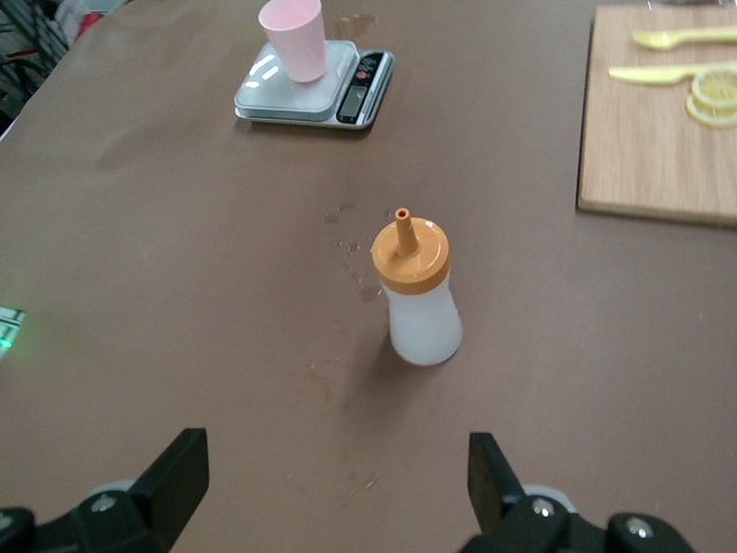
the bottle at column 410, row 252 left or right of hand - right
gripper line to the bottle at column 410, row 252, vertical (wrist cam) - up: 0.061m
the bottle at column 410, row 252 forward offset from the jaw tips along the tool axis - 0.145m
